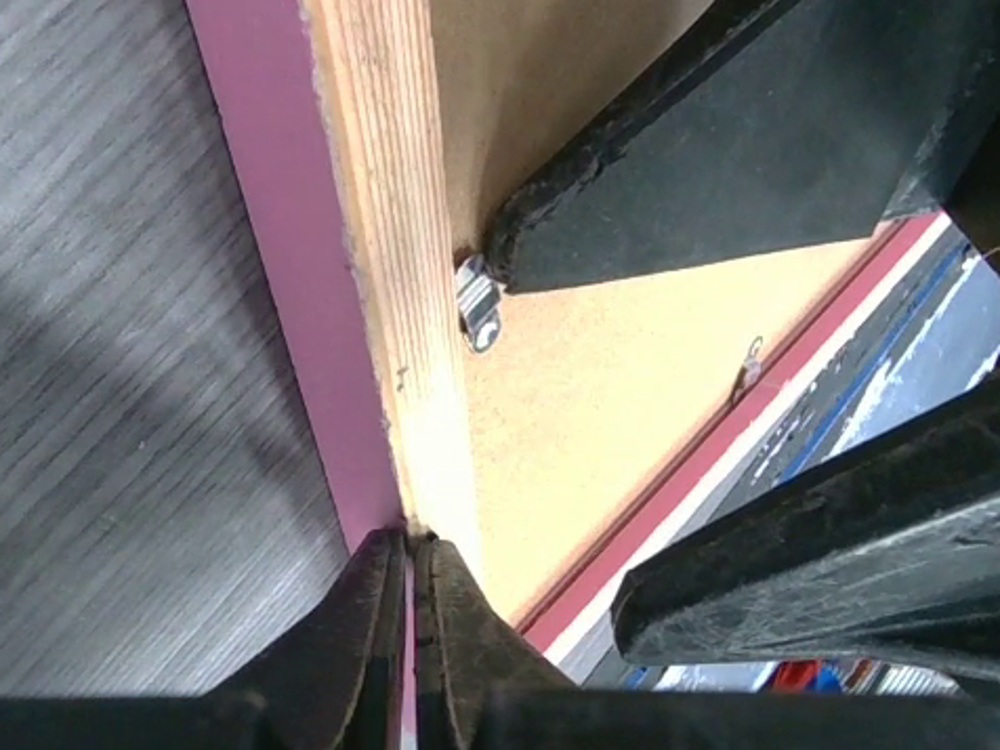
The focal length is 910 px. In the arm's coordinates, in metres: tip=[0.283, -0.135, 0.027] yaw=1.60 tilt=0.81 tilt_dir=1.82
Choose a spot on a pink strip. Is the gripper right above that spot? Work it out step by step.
Pink strip: at (360, 463)
Going straight down, the gripper lands at: (334, 497)
Error right in the image ~ -0.004 m
Error up in the image ~ 0.020 m
Image right, in the arm's axes = (cos(yaw), sin(yaw)) = (cos(1.60), sin(1.60)) = (-0.029, 1.000)
Image up, in the arm's axes = (-sin(yaw), cos(yaw)) = (-1.000, -0.029)
Move = error right * image right + error up * image up = -0.004 * (-0.029, 1.000) + 0.020 * (-1.000, -0.029) = (-0.020, -0.005) m
New position = tip + move = (0.283, -0.135) + (-0.020, -0.005) = (0.263, -0.140) m
Length of the move = sqrt((-0.020)**2 + (-0.005)**2) = 0.021 m
Lined up (within 0.02 m)? 0.021 >= 0.02, so no
